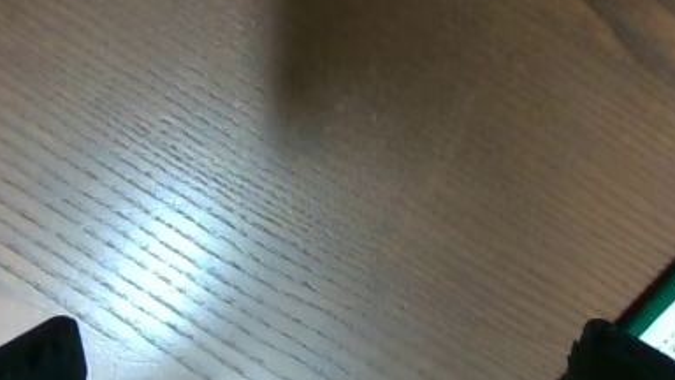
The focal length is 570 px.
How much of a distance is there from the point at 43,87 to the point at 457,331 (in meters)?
0.168

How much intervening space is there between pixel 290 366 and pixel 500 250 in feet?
0.283

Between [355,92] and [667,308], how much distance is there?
134 mm

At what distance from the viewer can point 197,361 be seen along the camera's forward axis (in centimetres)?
21.1

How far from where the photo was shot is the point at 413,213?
201 millimetres

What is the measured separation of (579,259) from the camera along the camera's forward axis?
0.208 meters

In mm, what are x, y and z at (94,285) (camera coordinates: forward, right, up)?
(203, -87, -34)

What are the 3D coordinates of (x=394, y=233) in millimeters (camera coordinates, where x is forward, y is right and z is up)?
(202, 20, -15)

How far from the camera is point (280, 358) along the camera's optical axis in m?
0.212

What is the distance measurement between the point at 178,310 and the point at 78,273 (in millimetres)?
38

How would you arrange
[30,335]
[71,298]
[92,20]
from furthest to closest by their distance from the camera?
[71,298] → [92,20] → [30,335]

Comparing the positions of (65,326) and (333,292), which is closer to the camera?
(65,326)

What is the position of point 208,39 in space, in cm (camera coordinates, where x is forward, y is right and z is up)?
(18.4, -4.3, 5.0)

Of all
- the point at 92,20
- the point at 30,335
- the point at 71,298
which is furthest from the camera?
the point at 71,298

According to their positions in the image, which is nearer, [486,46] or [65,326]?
[65,326]

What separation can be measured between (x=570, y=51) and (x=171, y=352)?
0.574 ft

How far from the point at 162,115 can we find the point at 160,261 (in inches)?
2.03

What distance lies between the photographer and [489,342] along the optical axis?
21.4 cm

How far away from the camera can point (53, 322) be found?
8.9cm

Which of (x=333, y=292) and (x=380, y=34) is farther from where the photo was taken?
(x=333, y=292)

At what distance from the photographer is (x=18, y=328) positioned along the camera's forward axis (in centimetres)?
20.6

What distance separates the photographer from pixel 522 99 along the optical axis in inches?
7.60

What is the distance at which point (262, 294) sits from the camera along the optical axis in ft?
0.676
